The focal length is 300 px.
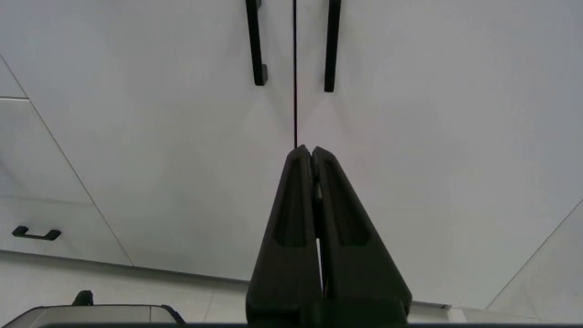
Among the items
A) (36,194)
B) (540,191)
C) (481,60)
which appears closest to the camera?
(481,60)

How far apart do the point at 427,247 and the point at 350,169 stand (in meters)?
0.202

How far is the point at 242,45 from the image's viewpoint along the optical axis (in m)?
0.314

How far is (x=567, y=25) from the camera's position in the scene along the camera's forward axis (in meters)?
0.257

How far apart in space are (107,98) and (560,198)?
602mm

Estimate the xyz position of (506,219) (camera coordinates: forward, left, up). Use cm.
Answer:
(40.8, -30.0, -7.8)

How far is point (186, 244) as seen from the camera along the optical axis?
576 mm

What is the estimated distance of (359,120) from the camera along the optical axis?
345 mm

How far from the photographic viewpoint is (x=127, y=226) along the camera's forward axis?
22.56 inches

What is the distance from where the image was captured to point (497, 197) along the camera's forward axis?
0.387 meters

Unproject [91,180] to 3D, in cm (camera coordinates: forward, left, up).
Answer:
(50.2, 34.3, -2.9)

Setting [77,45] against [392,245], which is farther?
[392,245]

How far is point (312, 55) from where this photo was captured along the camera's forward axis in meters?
0.305

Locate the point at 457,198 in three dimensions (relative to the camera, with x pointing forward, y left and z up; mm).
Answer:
(396, -224, -47)

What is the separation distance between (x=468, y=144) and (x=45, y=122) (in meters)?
0.579

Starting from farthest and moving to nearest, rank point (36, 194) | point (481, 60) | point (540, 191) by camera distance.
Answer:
point (36, 194), point (540, 191), point (481, 60)

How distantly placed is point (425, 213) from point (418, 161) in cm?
9.8

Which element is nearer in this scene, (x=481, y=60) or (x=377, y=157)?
(x=481, y=60)

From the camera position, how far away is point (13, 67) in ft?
1.245

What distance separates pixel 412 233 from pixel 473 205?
9.4cm

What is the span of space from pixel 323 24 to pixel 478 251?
0.415 metres

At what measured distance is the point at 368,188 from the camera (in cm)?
40.8
